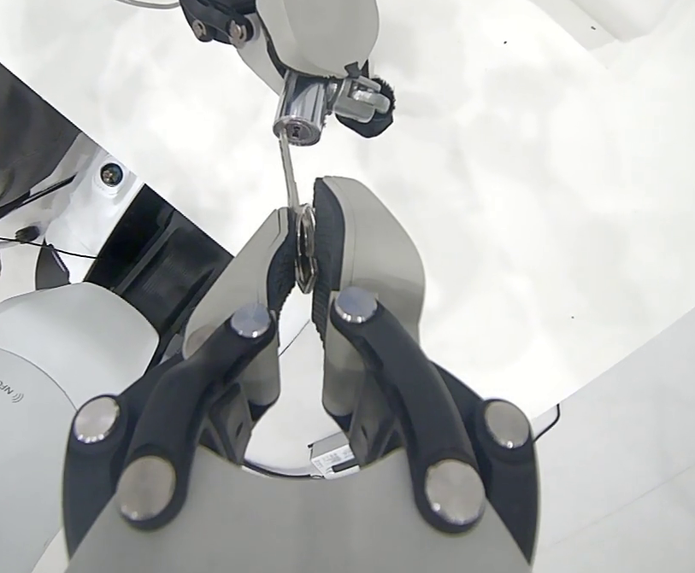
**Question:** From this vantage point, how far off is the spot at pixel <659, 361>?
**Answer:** Roughly 50.8 inches.

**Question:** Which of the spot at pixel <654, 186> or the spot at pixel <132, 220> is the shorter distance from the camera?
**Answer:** The spot at pixel <654, 186>.

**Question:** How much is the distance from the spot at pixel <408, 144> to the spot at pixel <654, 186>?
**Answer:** Roughly 10.5 inches.

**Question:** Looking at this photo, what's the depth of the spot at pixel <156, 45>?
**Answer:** Roughly 15.6 inches.

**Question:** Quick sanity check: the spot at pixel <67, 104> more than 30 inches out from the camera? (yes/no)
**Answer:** No.

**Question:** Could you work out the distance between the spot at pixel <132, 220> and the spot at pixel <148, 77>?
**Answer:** Roughly 18.9 inches.

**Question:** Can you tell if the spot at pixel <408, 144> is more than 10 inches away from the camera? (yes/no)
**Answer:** Yes.

